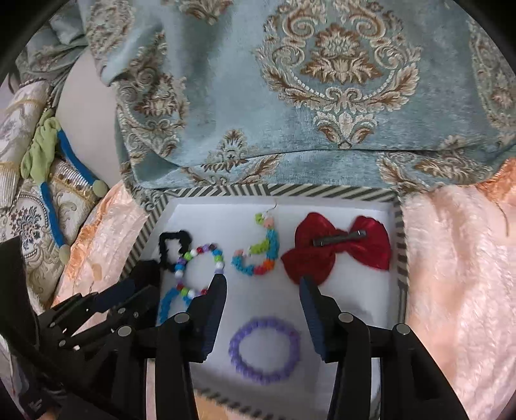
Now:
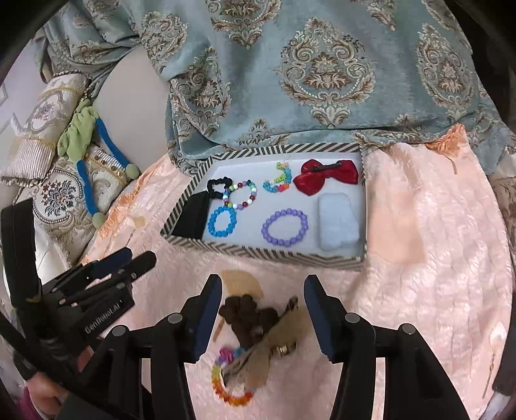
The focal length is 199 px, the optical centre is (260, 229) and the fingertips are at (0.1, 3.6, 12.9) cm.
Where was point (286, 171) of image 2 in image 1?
[269, 236]
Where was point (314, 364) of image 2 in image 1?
out of view
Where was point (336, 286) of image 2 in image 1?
out of view
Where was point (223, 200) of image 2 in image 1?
[176, 279]
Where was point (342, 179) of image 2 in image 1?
[363, 260]
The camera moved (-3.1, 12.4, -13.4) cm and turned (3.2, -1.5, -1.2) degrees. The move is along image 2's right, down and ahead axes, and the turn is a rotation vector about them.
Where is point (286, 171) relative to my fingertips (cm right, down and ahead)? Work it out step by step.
Same point in image 1: (269, 236)
Lens distortion: small
With the camera's turn undone = (269, 236) rotated by (-3.2, 1.5, 1.2) degrees = (274, 247)
Parallax in y = 247 - 171 = 76 px
Pixels from centre = 247 - 229 = 18 px
Depth = (focal length × move down - pixels from centre × move ahead) / parallax = (199 × 12.4 - 18 × (-13.4)) / 76 = (2467.6 - (-241.2)) / 76 = 2708.8 / 76 = 35.6 cm
Right of the camera ≈ 4.9 cm
Down from the camera ≈ -10.8 cm
Offset = (right, down, depth) - fingertips = (4.9, -10.8, 35.6) - (0.1, 3.6, 12.9) = (4.8, -14.4, 22.7) cm
Would the fingertips close on that exact spot? no
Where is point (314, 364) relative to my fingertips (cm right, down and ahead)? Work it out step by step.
Same point in image 1: out of view, so can't triangulate
Depth by eye ≈ 16.5 cm
Right of the camera ≈ 5.6 cm
Down from the camera ≈ 13.9 cm
Offset = (right, down, depth) - fingertips = (5.6, 13.9, 16.5) - (0.1, 3.6, 12.9) = (5.5, 10.3, 3.6) cm
Would the fingertips close on that exact spot? no
